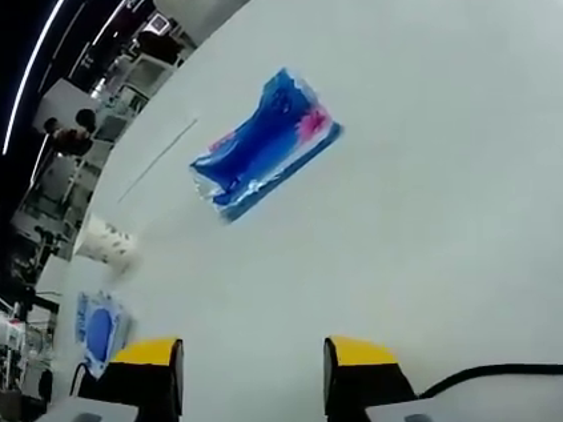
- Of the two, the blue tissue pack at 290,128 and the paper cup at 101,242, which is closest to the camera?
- the blue tissue pack
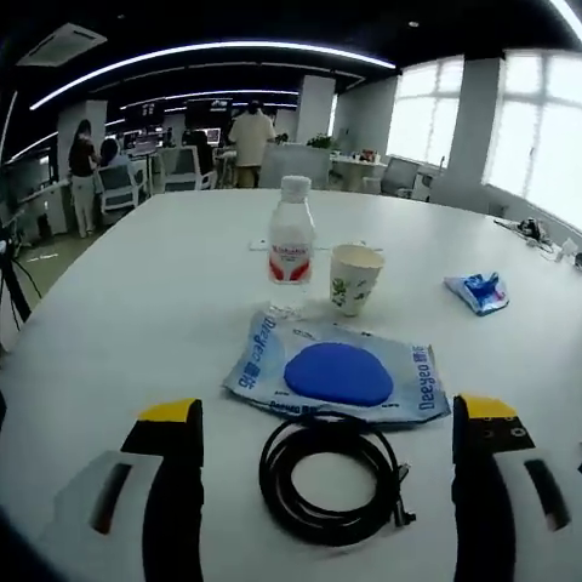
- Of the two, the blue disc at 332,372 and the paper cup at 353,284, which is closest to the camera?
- the blue disc
